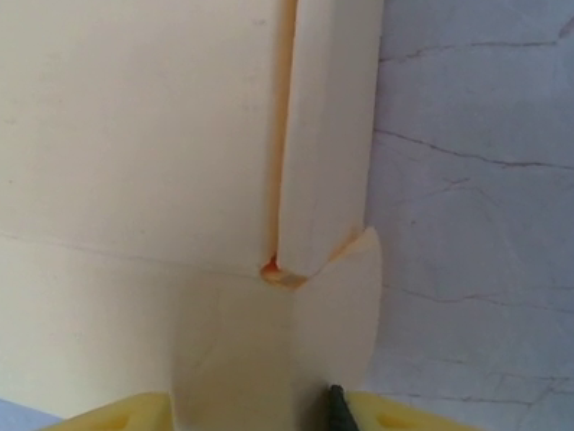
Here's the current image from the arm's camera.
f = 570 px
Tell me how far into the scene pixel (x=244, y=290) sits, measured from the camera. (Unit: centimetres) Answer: 8.3 cm
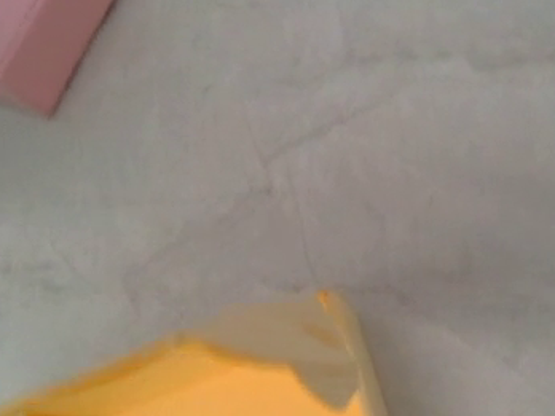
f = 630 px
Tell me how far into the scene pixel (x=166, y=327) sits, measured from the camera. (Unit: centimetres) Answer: 31.3 cm
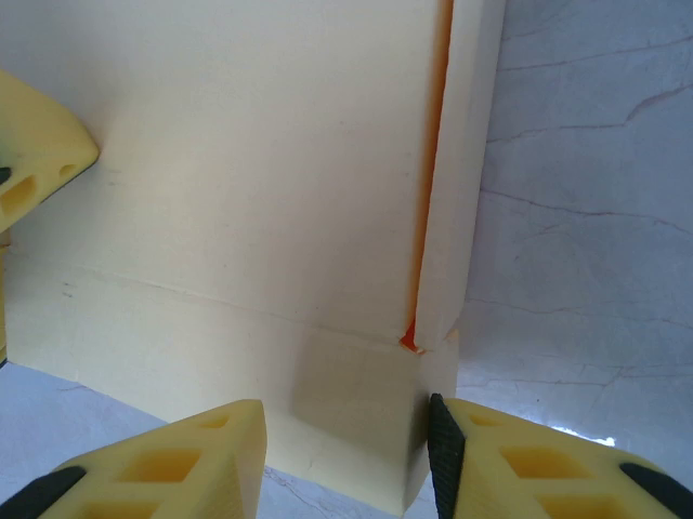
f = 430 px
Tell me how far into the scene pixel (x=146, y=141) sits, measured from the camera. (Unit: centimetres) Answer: 11.8 cm
